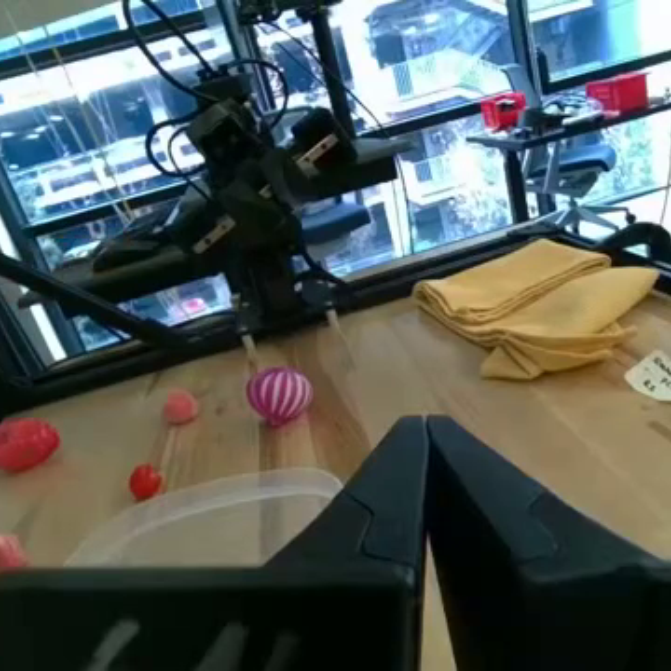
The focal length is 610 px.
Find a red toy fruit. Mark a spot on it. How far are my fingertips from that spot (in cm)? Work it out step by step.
Where the fingertips would meet: at (429, 443), depth ≈ 10.9 cm
Red toy fruit: at (19, 444), depth ≈ 55.5 cm
Forward = object depth − fingertip depth = 55.5 − 10.9 = 44.6 cm
Right of the fingertips ≈ -33.4 cm
Down from the fingertips ≈ 7.7 cm
Distance = √(forward² + right² + down²) = √(44.6² + (-33.4)² + 7.7²) = 56.2 cm
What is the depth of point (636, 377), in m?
0.455
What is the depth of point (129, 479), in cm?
50.1
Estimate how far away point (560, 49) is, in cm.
359.0
